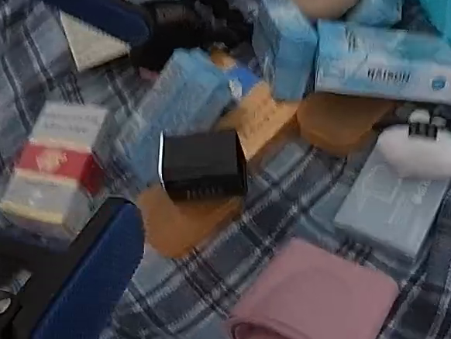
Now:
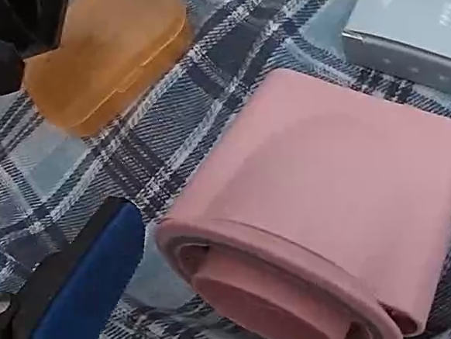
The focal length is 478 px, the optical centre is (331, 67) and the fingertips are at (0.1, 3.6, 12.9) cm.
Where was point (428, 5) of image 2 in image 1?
[383, 210]
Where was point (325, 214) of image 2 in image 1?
[312, 318]
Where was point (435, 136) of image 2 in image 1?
[376, 284]
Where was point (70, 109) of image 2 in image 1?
[162, 238]
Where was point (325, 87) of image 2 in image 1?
[319, 252]
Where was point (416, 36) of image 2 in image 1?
[374, 228]
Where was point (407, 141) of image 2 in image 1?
[361, 285]
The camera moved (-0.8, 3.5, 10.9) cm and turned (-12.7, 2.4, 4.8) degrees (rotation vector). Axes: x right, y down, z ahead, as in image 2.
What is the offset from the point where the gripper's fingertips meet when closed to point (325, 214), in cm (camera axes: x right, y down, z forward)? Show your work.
Same point in image 1: (312, 318)
Lens distortion: too large to triangulate
Depth by eye ≈ 9.3 cm
Right of the camera = (x − centre x) × depth / focal length = (325 − 331) × 9.3 / 478 = -0.1 cm
Down from the camera = (y − centre y) × depth / focal length = (214 − 67) × 9.3 / 478 = 2.9 cm
Offset = (right, down, depth) − fingertips = (-0.1, 2.9, 9.3) − (0.1, 3.6, 12.9) = (-0.2, -0.7, -3.6) cm
Is that point where the fingertips would close? maybe
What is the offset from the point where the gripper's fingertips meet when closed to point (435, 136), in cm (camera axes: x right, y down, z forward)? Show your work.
Same point in image 1: (376, 284)
Lens distortion: too large to triangulate
Depth by eye ≈ 11.8 cm
Right of the camera = (x − centre x) × depth / focal length = (435 − 331) × 11.8 / 478 = 2.6 cm
Down from the camera = (y − centre y) × depth / focal length = (136 − 67) × 11.8 / 478 = 1.7 cm
Offset = (right, down, depth) − fingertips = (2.6, 1.7, 11.8) − (0.1, 3.6, 12.9) = (2.5, -1.9, -1.1) cm
Is that point where the fingertips would close? no
